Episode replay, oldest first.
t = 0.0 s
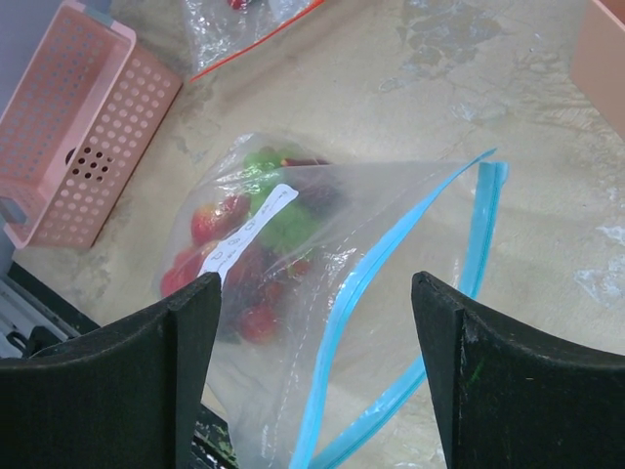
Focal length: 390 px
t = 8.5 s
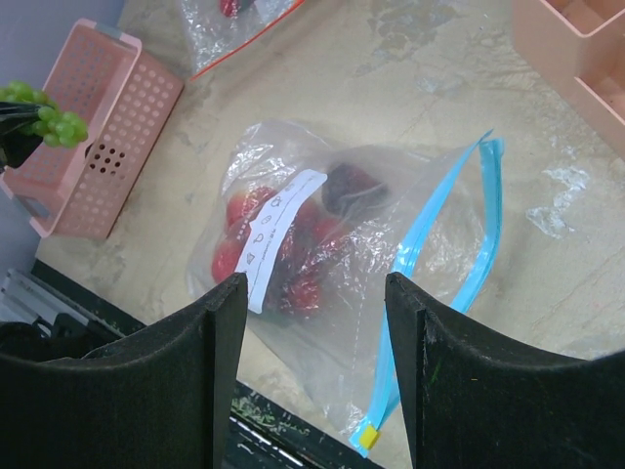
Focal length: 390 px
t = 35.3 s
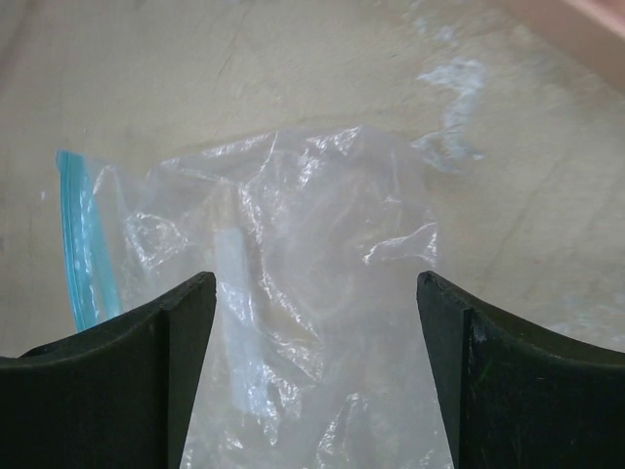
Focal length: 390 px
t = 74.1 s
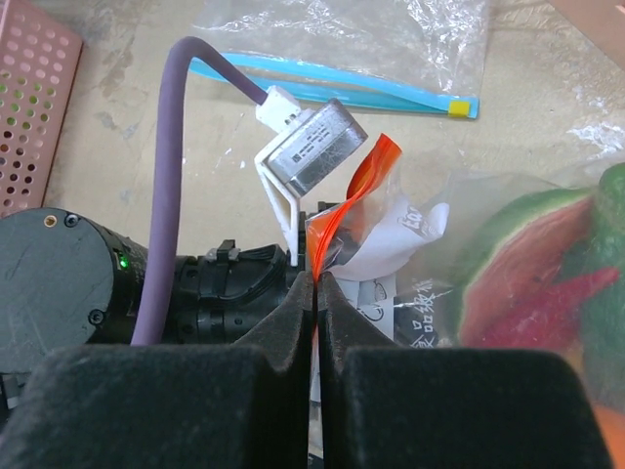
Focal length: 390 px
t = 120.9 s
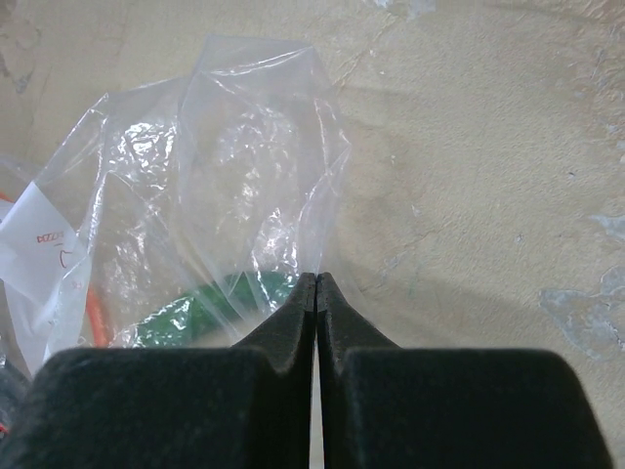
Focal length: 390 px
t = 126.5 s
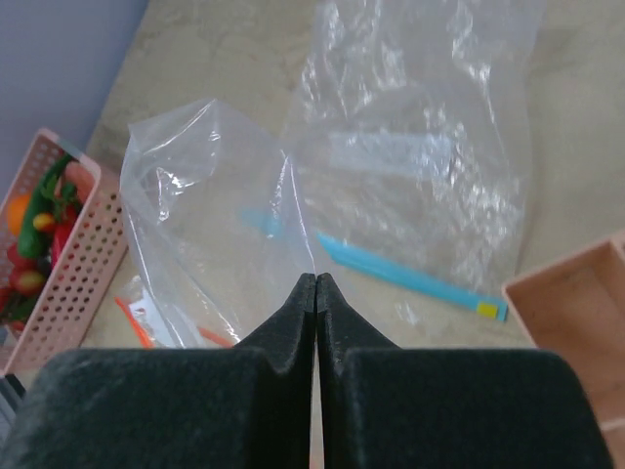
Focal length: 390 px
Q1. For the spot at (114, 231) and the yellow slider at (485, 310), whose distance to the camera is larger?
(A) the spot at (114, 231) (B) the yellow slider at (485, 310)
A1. (A)

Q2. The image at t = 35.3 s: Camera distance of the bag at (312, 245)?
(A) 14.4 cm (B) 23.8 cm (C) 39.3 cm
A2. (B)

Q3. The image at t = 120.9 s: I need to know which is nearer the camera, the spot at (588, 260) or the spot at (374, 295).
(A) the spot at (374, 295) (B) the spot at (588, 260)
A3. (B)

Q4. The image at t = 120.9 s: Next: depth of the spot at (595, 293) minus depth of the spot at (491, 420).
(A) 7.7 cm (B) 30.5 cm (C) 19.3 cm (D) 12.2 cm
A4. (D)

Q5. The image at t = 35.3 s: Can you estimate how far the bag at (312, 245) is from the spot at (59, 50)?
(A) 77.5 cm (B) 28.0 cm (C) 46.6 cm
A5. (B)

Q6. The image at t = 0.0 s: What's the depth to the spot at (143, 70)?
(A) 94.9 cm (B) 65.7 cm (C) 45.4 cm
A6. (C)

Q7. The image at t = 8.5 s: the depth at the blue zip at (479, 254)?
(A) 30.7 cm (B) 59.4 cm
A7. (A)

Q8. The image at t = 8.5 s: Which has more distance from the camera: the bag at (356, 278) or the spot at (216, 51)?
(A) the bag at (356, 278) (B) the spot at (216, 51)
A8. (B)

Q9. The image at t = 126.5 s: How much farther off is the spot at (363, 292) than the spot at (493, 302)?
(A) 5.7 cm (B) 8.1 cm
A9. (A)

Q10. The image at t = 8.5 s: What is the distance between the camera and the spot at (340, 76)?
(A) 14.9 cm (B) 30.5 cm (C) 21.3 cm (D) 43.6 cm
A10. (D)

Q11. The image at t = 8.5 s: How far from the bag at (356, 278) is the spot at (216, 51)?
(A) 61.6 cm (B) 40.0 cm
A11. (B)

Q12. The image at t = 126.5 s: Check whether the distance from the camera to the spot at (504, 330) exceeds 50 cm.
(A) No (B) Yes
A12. (A)

